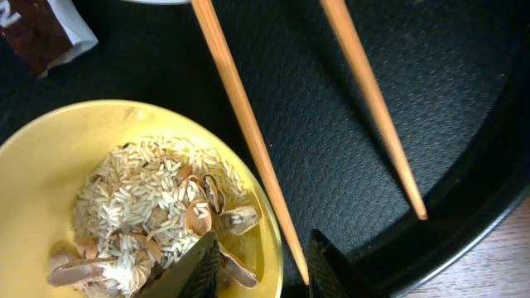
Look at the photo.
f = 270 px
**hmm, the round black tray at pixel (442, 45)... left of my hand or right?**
Right

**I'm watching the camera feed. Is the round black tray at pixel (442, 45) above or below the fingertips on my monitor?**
Above

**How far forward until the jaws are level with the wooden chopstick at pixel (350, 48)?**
69 mm

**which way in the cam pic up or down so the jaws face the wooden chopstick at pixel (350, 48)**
Up

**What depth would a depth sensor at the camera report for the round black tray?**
132 mm

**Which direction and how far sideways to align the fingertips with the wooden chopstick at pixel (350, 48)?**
42 mm to the right

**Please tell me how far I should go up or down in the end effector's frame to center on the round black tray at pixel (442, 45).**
60 mm up

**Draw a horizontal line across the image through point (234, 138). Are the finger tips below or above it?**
Below

